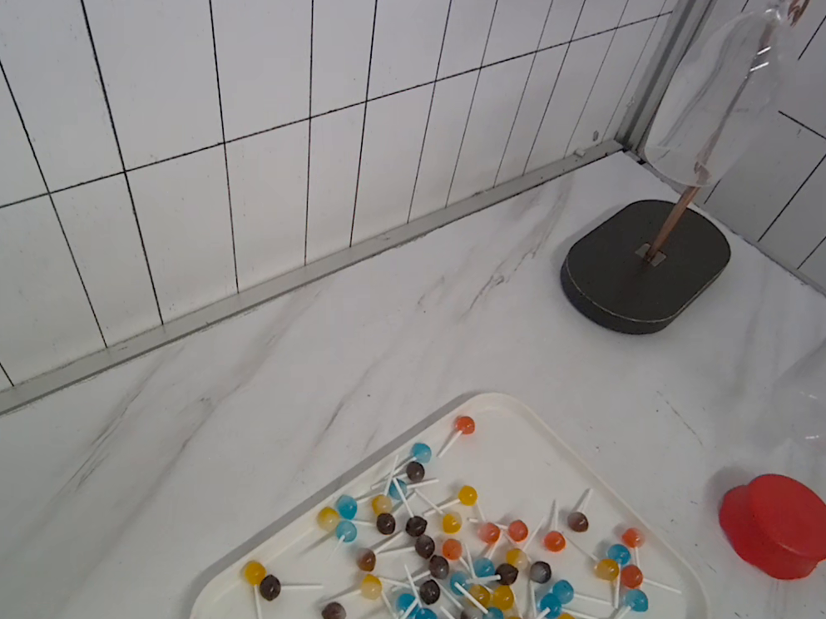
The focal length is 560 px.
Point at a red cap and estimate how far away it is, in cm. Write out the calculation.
Pixel: (779, 524)
Edges: (741, 557), (814, 492)
Apparent size = √((814 - 741)² + (557 - 492)²) = 98 px
Real size ≈ 7.2 cm
Depth = focal length · real size / apparent size = 560 · 7.2 / 98 = 41.1 cm
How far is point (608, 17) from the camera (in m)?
0.589
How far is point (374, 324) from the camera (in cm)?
51.0
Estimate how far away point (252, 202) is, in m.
0.477
